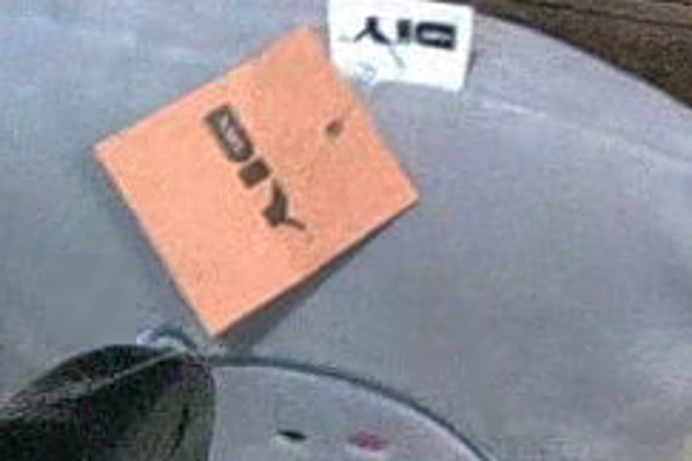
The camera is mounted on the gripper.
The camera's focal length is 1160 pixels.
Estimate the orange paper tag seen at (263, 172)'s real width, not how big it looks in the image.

It measures about 5 cm.

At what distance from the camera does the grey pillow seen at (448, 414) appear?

Close to 24 cm.

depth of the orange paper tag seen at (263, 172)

Roughly 21 cm.

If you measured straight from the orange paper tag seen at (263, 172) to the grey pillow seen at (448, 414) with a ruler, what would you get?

They're about 6 cm apart.

